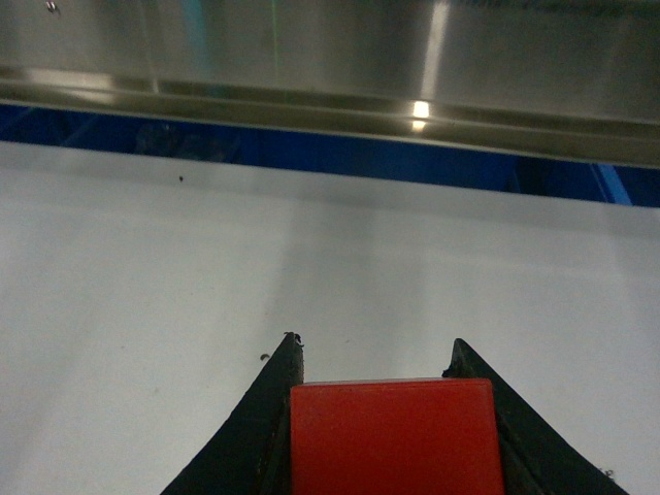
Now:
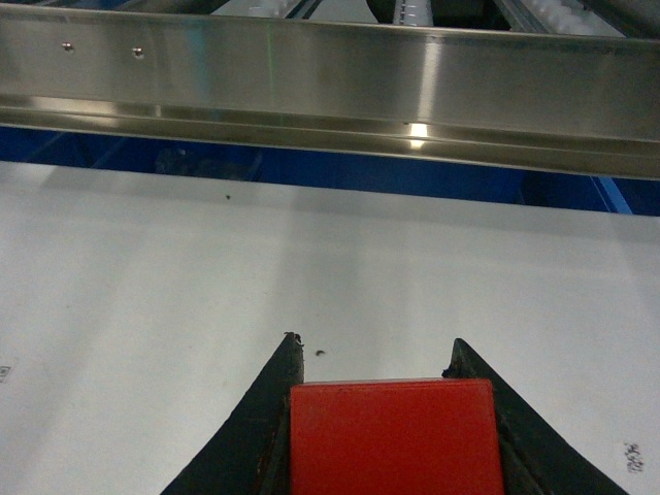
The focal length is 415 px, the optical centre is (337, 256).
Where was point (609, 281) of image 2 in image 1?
[599, 279]
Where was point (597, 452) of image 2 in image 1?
hidden
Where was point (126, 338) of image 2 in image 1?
[64, 333]
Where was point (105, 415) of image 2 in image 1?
[32, 418]
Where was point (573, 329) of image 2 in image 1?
[554, 333]
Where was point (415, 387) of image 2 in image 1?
on the gripper
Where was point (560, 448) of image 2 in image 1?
on the gripper
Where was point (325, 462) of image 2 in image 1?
on the gripper
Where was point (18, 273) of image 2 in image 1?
out of view
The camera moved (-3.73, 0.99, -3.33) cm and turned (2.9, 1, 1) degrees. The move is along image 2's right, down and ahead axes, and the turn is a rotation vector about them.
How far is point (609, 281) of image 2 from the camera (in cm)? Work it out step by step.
Same point in image 1: (599, 279)
Lens distortion: small
Corrected for the turn = (599, 279) rotated by (-2.9, -1, -1) degrees = (590, 295)
Shift in x = 590 − 609 = -19 px
Pixels from centre = 590 − 337 = 253 px
Depth = (focal length × move right − pixels from centre × move ahead) ÷ shift = (415 × (-3.73) − 253 × (-3.33)) ÷ (-19) = (-1547.95 − (-842.49)) ÷ (-19) = -705.46 ÷ (-19) = 37.1 cm
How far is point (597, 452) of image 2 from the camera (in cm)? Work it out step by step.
Same point in image 1: hidden, so can't triangulate
Depth ≈ 27.8 cm
